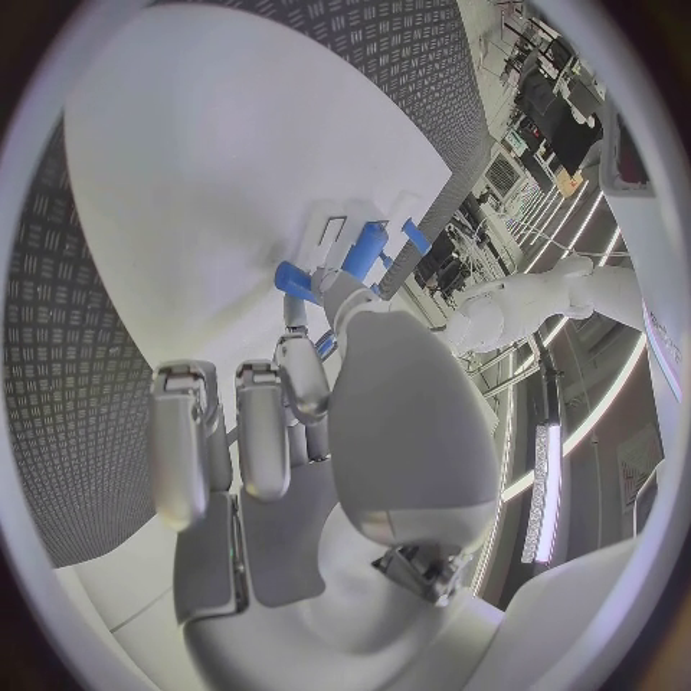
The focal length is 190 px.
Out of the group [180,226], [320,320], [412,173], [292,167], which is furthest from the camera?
[320,320]

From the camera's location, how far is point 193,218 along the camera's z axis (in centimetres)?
6.1

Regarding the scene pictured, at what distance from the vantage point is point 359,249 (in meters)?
0.149

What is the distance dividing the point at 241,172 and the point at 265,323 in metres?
0.113

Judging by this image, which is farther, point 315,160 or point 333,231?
point 333,231

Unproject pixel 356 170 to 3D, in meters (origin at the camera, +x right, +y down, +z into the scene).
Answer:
(0.012, -0.094, 0.111)

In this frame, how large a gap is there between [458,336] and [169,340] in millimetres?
411

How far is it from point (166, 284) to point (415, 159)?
0.212 m

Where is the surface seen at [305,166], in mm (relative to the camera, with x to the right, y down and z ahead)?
(-17, -74, 85)

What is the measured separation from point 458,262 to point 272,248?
1909 millimetres

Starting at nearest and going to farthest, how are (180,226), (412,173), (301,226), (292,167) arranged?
1. (180,226)
2. (292,167)
3. (301,226)
4. (412,173)

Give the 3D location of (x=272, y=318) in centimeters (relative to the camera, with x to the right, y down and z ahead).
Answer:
(-6.0, -1.8, 17.0)

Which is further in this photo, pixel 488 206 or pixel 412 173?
pixel 488 206

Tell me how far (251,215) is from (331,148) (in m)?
0.053

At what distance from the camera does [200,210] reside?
6.2cm

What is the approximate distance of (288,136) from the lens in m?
0.066

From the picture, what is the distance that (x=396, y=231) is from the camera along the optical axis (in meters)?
0.242

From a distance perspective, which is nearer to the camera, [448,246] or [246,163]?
[246,163]

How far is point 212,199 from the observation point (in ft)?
0.205

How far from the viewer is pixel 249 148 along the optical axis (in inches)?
2.32

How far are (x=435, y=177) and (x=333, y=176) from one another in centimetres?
19.7

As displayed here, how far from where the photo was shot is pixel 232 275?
0.101 metres

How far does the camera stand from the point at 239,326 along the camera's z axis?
0.457 feet
